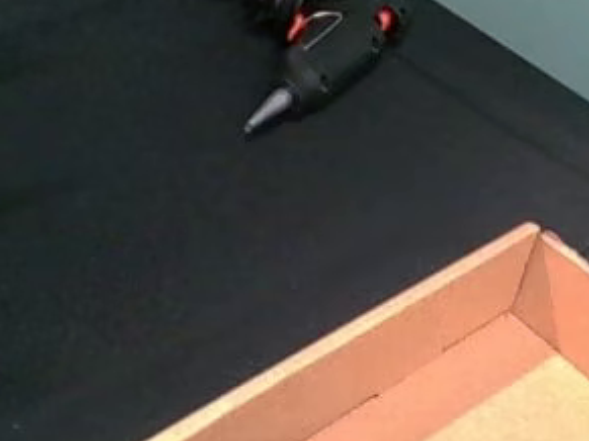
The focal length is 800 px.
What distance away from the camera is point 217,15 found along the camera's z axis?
42.9 cm

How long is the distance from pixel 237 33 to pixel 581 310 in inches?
9.28

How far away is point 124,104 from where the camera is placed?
36.9 centimetres

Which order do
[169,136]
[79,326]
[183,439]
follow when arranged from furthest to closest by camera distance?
[169,136] > [79,326] > [183,439]

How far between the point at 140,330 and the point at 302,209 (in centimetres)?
8.7

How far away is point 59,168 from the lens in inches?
13.20

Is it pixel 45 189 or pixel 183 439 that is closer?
pixel 183 439

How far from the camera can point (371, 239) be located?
31.5cm

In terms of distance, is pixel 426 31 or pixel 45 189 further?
pixel 426 31

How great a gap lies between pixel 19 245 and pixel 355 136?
151 millimetres

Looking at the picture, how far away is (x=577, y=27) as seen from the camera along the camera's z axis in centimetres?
72.3

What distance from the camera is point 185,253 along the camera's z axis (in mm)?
304

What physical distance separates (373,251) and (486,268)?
6.3cm

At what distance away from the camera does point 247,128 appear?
34.9 cm

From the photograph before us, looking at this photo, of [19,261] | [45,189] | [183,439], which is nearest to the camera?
[183,439]

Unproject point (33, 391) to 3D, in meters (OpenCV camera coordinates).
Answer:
(-0.084, 0.055, 0.254)

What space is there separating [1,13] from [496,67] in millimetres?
251

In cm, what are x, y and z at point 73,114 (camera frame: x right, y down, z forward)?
(-9.7, -4.6, 36.2)

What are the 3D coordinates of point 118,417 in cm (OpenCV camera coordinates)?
(-5.6, 6.3, 24.9)

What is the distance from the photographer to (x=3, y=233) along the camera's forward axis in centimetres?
30.6

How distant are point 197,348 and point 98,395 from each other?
0.037 metres

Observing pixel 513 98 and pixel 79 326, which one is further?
pixel 513 98

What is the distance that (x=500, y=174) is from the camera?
13.72 inches
